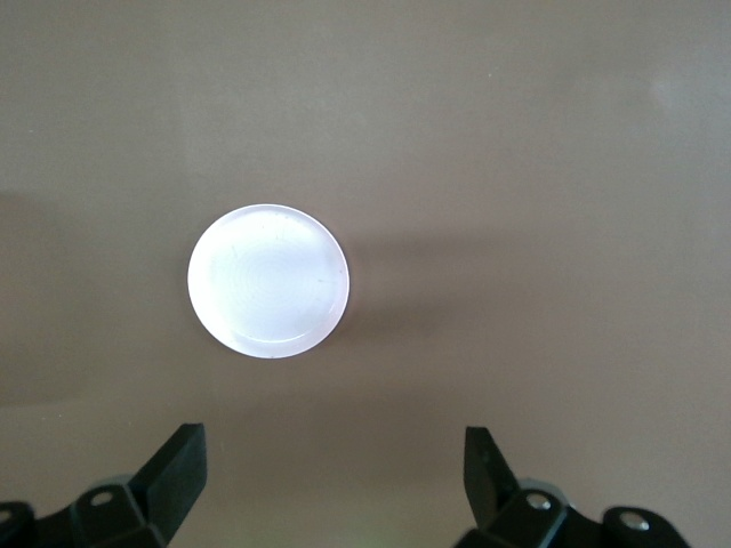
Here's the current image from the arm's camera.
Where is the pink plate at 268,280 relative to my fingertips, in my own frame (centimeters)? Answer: left by 10 cm, up by 1 cm, forward by 37 cm
